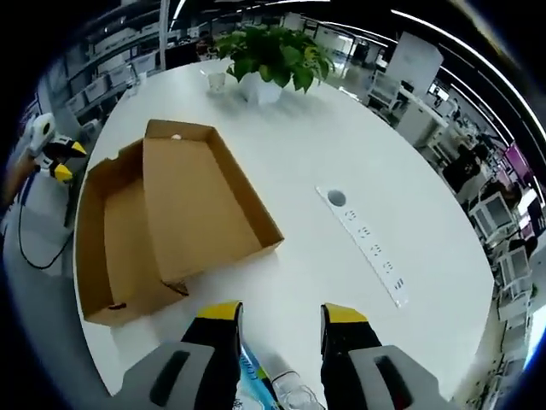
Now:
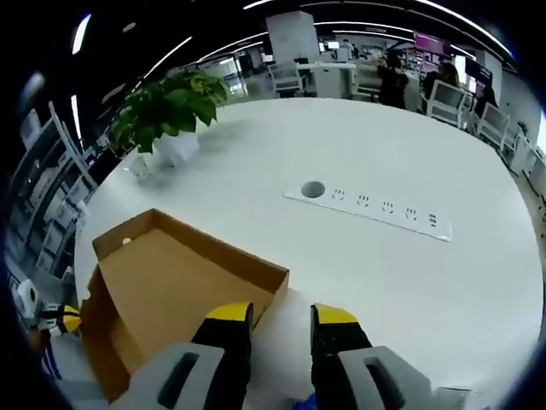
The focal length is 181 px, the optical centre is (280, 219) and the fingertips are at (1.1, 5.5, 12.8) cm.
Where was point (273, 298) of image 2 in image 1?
[260, 250]
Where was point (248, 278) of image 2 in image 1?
[253, 226]
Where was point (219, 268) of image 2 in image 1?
[238, 206]
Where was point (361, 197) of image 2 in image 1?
[364, 229]
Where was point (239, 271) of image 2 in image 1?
[250, 217]
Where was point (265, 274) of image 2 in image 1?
[267, 231]
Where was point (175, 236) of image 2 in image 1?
[217, 159]
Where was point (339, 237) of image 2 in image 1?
[330, 243]
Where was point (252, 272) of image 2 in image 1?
[259, 224]
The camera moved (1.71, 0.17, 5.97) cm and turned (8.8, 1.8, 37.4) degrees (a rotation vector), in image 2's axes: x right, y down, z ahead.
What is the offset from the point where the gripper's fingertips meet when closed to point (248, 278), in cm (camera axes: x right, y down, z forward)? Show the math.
Match in image 1: (253, 226)
Lens distortion: too large to triangulate
Depth: about 20.3 cm
Right of the camera: about -3.8 cm
Down from the camera: about 6.9 cm
From the fingertips = (right, down, depth) - fingertips = (-3.8, 6.9, 20.3) - (1.1, 5.5, 12.8) = (-4.9, 1.4, 7.5) cm
Would the fingertips close on that exact spot? no
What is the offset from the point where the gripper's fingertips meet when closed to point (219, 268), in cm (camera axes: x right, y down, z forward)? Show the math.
Match in image 1: (238, 206)
Lens distortion: too large to triangulate
Depth: about 22.1 cm
Right of the camera: about -8.0 cm
Down from the camera: about 6.5 cm
From the fingertips = (right, down, depth) - fingertips = (-8.0, 6.5, 22.1) - (1.1, 5.5, 12.8) = (-9.1, 1.0, 9.3) cm
Would the fingertips close on that exact spot? no
